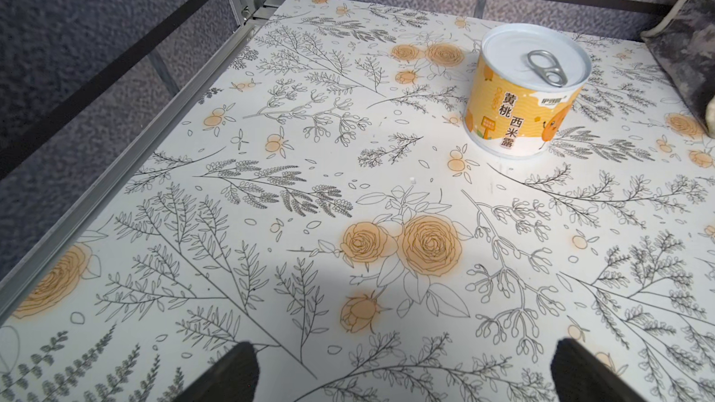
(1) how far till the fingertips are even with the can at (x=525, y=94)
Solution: Roughly 13.6 cm.
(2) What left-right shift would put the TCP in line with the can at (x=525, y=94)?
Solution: 7.9 cm right, more or less.
